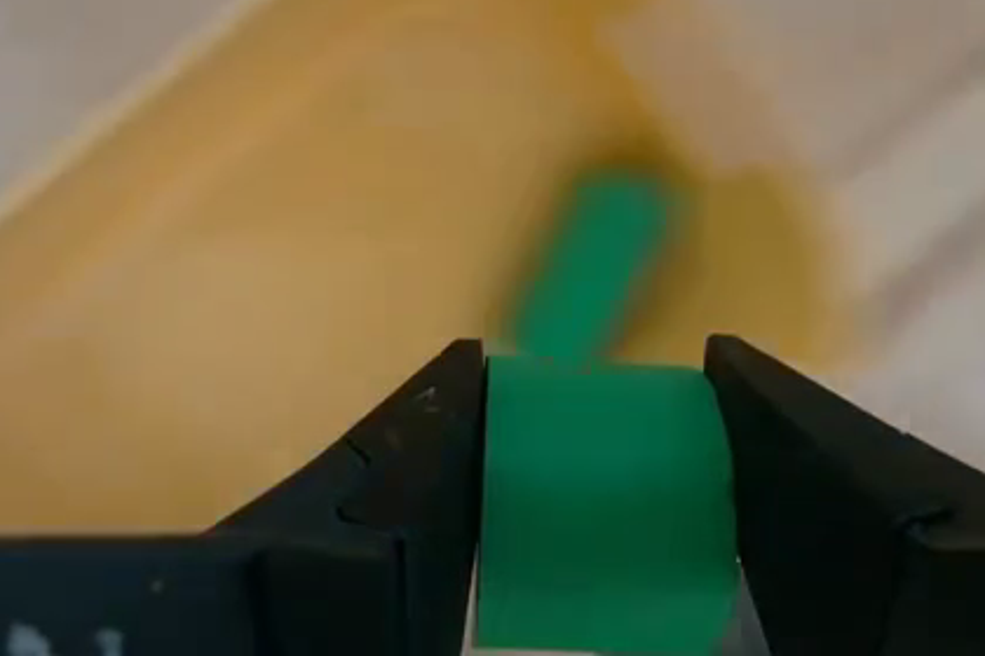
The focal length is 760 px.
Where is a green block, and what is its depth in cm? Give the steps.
Position in the image: (606, 535)
Edge pixels: (484, 500), (732, 513)
Size in the image = sqrt((732 - 484)^2 + (513 - 500)^2) = 248 px
Real size ≈ 2.7 cm
Distance from the camera = focal length * real size / size in the image = 760 * 2.7 / 248 = 8.3 cm
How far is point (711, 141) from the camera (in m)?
0.25
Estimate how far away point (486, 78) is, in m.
0.22
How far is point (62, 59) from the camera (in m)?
0.19
